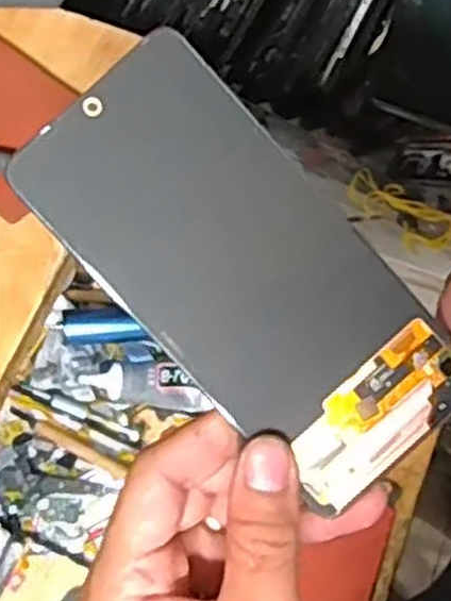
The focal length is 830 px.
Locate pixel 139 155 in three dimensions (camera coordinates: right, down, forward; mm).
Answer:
(-28, -47, 269)

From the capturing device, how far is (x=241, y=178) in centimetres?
27.2

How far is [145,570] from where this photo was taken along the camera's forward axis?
27.7 centimetres

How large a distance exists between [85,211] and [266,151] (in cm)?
6.1

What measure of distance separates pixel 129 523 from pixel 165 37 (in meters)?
0.16

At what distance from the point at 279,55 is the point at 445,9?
0.11 m

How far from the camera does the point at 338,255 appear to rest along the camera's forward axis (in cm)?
27.5

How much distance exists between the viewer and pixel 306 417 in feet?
0.93

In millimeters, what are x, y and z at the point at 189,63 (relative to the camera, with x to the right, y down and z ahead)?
(-12, -76, 263)

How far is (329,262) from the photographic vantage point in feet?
0.91

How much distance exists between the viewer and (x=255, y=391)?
0.28 m

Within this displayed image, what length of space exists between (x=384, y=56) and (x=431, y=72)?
0.03m

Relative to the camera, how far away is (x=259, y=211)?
27.4 centimetres

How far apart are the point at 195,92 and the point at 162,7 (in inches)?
10.62

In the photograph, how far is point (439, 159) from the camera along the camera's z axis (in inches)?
19.93

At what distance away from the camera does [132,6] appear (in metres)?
0.51

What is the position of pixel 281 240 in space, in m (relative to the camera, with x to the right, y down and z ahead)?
(0.019, -0.020, 0.275)

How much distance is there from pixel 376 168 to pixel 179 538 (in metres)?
0.31
